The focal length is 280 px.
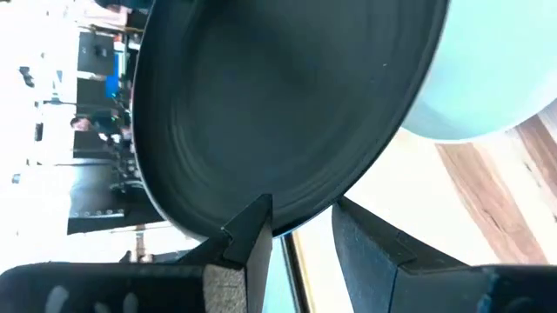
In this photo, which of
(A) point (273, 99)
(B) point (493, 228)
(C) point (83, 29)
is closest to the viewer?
(A) point (273, 99)

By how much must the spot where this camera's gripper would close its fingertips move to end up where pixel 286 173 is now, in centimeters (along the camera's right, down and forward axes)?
(-0.7, -1.2, 2.8)

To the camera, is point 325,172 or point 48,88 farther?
point 48,88

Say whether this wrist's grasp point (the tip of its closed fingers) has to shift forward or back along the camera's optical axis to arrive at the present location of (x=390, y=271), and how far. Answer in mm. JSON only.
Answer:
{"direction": "back", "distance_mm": 47}

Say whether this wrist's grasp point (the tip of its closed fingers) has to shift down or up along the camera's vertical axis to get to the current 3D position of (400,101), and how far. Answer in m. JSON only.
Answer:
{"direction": "up", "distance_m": 0.040}

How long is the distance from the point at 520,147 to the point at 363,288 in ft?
0.832

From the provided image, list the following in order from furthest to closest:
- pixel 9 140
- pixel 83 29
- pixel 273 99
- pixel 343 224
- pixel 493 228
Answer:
pixel 83 29 → pixel 9 140 → pixel 493 228 → pixel 273 99 → pixel 343 224

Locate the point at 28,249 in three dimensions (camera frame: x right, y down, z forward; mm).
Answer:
(-2813, 1007, 3108)

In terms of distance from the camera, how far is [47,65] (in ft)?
10.610

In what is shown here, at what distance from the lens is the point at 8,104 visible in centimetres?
311.6

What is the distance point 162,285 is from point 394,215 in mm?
356

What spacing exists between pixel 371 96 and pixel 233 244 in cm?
8.2

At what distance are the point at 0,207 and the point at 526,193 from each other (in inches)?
171.34

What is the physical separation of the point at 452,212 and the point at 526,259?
0.068 metres

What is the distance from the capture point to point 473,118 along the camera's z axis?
0.881 feet

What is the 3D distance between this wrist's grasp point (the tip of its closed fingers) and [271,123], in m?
0.060

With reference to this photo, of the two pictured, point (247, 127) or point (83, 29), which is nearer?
point (247, 127)

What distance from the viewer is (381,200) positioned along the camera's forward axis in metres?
0.367

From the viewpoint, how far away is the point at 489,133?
0.243 meters

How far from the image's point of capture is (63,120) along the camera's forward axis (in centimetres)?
331.2

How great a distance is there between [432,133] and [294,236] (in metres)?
0.329

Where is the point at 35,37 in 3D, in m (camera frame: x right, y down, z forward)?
(-2.797, -1.383, 3.180)

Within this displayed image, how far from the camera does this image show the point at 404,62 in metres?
0.104

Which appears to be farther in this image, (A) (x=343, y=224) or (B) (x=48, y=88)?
(B) (x=48, y=88)

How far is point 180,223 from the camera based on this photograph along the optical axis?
0.491 ft

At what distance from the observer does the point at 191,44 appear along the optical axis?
186 millimetres

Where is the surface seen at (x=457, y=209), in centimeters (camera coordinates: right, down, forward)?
(18.1, 5.2, 28.6)
